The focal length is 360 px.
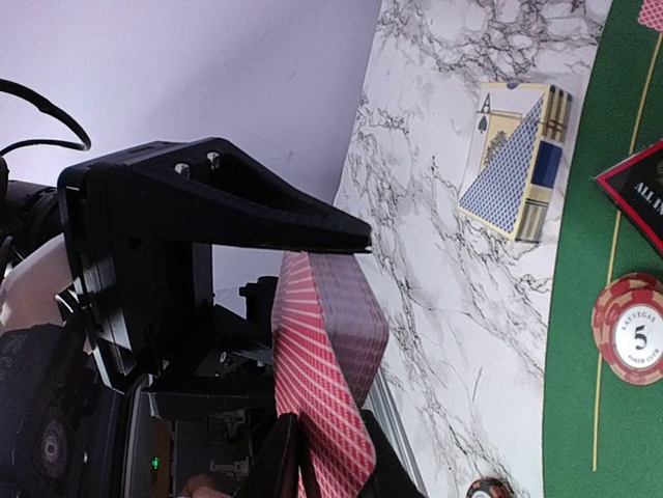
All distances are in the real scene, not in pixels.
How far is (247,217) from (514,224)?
0.499ft

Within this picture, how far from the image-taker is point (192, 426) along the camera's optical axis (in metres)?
3.255

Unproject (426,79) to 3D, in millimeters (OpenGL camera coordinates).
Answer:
(101, 164, -316)

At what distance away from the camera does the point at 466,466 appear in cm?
21.7

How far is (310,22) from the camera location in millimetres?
456

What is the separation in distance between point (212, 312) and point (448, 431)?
205mm

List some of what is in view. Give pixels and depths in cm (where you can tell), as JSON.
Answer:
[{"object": "top card", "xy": [321, 374], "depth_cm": 7.8}, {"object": "triangular marker", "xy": [643, 198]}]

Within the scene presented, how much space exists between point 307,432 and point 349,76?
0.537 m

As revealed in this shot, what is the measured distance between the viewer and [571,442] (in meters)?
0.136

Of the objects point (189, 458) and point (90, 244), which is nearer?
point (90, 244)

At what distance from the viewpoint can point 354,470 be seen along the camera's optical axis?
0.211 feet

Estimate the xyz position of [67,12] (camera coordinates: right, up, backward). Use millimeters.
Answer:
(-388, 354, -364)

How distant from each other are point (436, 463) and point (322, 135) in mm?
496

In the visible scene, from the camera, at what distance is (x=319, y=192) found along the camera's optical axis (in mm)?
640

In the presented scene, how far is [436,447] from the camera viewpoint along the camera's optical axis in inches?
10.19

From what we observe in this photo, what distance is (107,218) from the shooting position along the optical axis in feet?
0.308

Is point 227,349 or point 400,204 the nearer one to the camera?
point 227,349

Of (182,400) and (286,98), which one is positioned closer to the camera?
(182,400)
